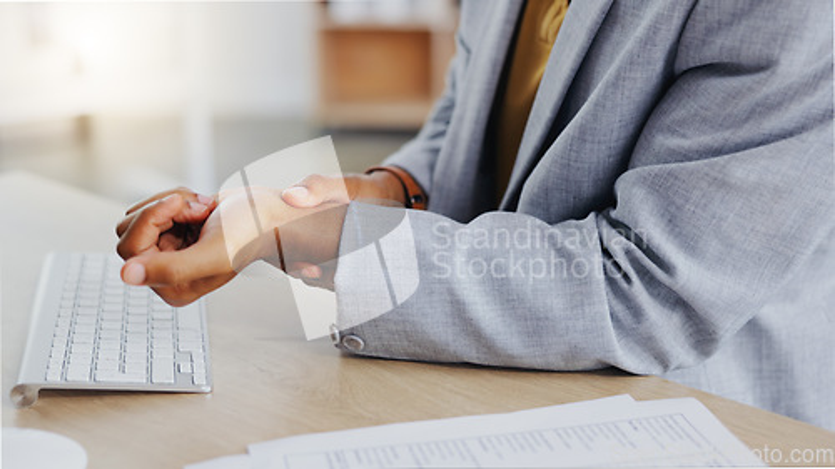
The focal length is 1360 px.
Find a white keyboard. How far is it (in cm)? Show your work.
Location: (109, 334)
Opposite edges: (32, 319), (207, 353)
Size in the image = √((207 − 32)² + (353 − 319)²) = 178 px
Real size ≈ 12.3 cm
Depth = focal length × real size ÷ size in the image = 1360 × 12.3 ÷ 178 = 94.0 cm
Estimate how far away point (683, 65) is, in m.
0.93
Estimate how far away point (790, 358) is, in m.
1.01
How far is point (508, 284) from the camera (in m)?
0.91
